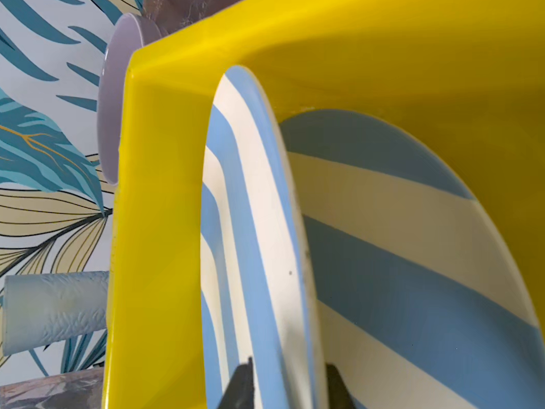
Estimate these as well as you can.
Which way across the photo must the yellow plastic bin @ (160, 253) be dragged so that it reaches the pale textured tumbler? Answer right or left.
Left
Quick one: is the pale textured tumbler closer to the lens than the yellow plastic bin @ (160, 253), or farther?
Farther
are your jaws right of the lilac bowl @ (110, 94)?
Yep
